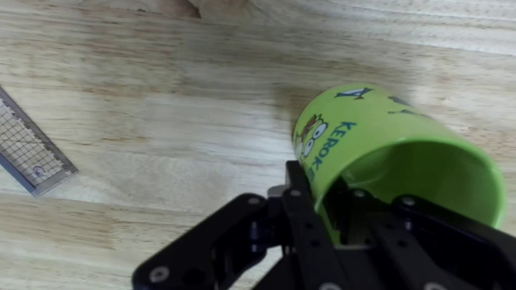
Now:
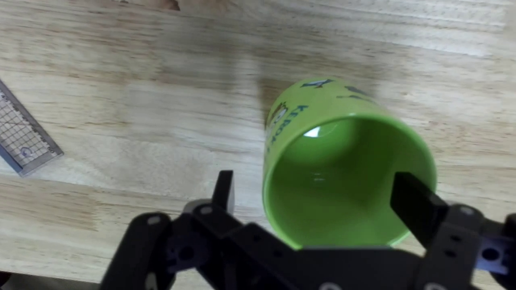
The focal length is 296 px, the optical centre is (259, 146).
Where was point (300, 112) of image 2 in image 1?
[348, 131]
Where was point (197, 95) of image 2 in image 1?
[220, 107]
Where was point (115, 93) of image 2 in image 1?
[132, 107]
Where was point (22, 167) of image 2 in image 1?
[35, 187]
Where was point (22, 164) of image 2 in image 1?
[35, 184]
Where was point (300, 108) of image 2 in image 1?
[347, 125]
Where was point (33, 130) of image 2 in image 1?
[45, 148]
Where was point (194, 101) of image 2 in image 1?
[216, 113]
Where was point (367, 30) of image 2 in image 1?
[403, 32]
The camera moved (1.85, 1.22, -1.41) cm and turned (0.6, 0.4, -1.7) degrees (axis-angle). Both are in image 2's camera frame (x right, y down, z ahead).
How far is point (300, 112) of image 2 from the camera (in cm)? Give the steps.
In image 1: (348, 131)
Lens distortion: small
Without the rotation = (348, 131) rotated by (-0.6, -0.4, 1.7) degrees = (346, 137)
Parallax in x = 346 - 300 = 46 px
Pixels from centre = 346 - 259 = 87 px
Depth = (focal length × move right - pixels from centre × move ahead) / parallax = (296 × 1.85 - 87 × (-1.41)) / 46 = (547.6 - (-122.67)) / 46 = 670.27 / 46 = 14.6 cm
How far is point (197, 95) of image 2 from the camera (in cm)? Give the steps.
In image 1: (220, 107)
Lens distortion: small
Without the rotation = (220, 107) rotated by (-0.6, -0.4, 1.7) degrees = (219, 109)
Parallax in x = 219 - 197 = 22 px
Pixels from centre = 219 - 259 = -40 px
Depth = (focal length × move right - pixels from centre × move ahead) / parallax = (296 × 1.85 - (-40) × (-1.41)) / 22 = (547.6 - 56.4) / 22 = 491.2 / 22 = 22.3 cm
